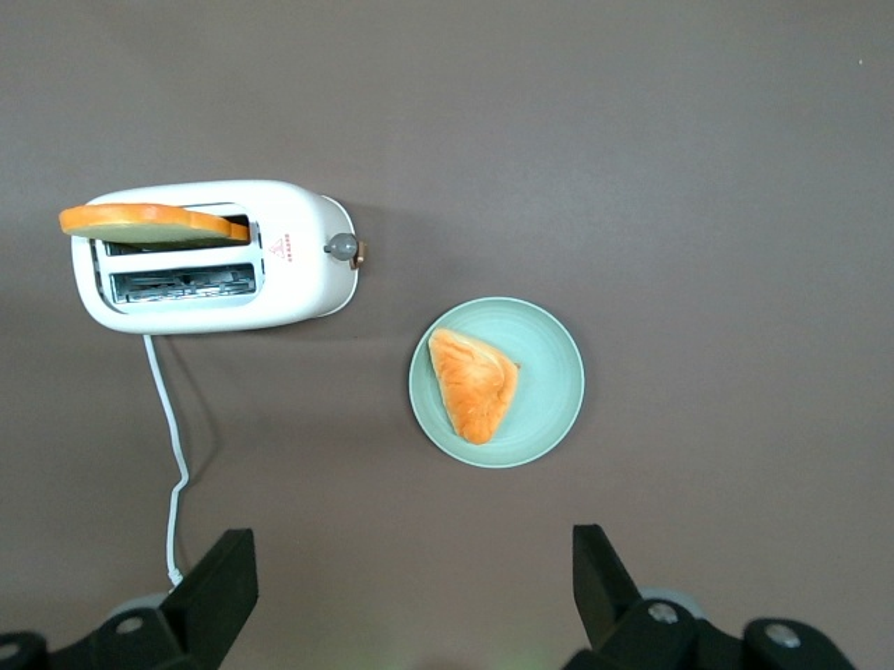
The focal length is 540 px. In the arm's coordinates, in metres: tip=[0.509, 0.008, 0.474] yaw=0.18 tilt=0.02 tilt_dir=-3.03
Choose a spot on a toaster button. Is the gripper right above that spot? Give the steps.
Toaster button: at (340, 250)
Going straight down, the gripper lands at: (456, 330)
Offset right in the picture ~ -0.098 m
Offset up in the picture ~ 0.090 m
Picture right, in the arm's axes = (cos(yaw), sin(yaw)) = (cos(0.18), sin(0.18)) = (0.984, 0.179)
Picture up, in the arm's axes = (-sin(yaw), cos(yaw)) = (-0.179, 0.984)
Move = offset right * picture right + offset up * picture up = -0.098 * (0.984, 0.179) + 0.090 * (-0.179, 0.984) = (-0.113, 0.071) m
Goal = tip + move = (0.509, 0.008) + (-0.113, 0.071) = (0.396, 0.079) m
Distance to move = sqrt((-0.113)**2 + 0.071**2) = 0.133 m
Lined up (within 0.02 m)? 0.133 >= 0.02, so no
